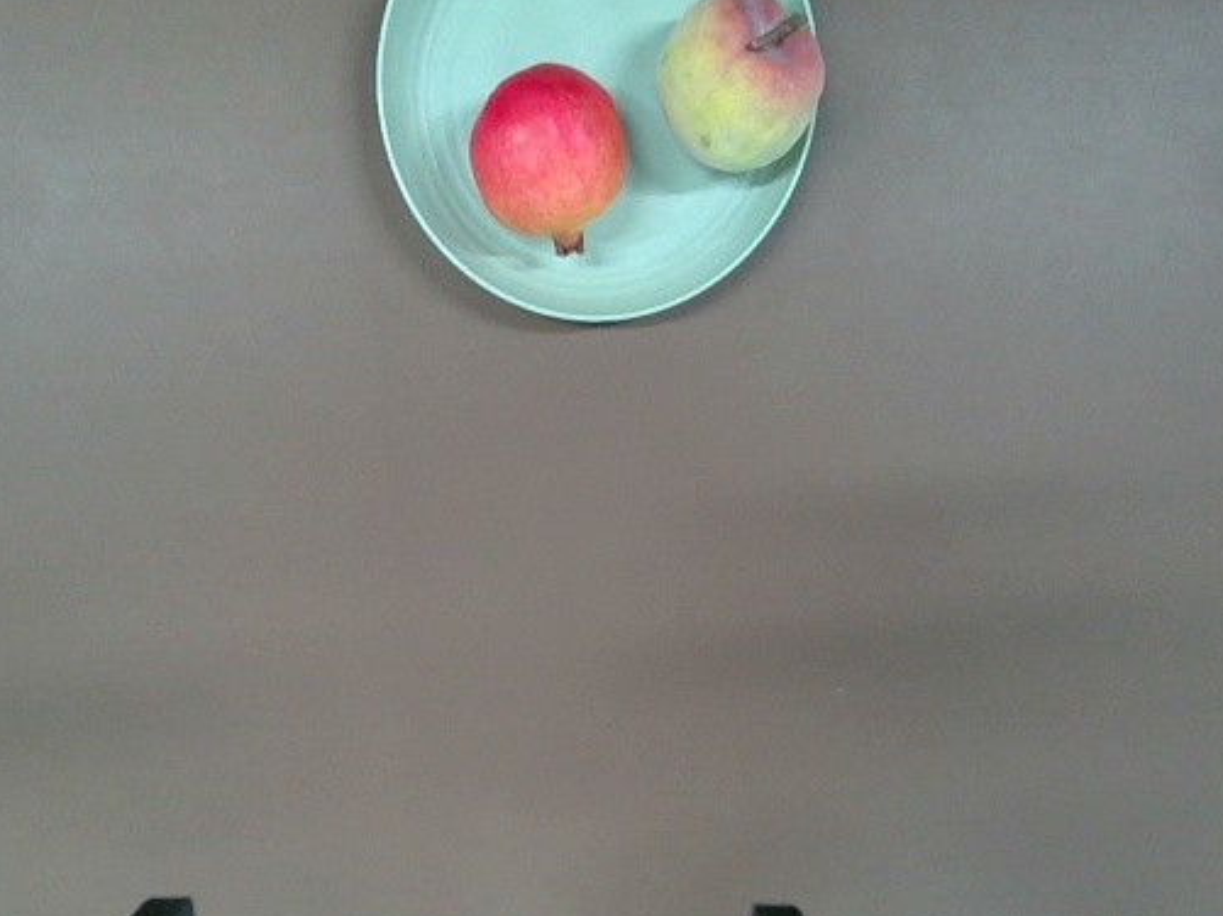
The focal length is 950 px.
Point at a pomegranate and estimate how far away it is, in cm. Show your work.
Position in the image: (550, 152)
Edges: (503, 224), (593, 82)
Apparent size = sqrt((593 - 503)^2 + (224 - 82)^2) = 168 px
Physical size: about 7.7 cm
Depth = focal length * physical size / apparent size = 950 * 7.7 / 168 = 43.5 cm
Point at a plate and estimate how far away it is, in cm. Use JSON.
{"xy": [687, 223], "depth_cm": 51.2}
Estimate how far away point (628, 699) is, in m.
0.595
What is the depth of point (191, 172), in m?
0.503
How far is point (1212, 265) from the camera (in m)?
0.526
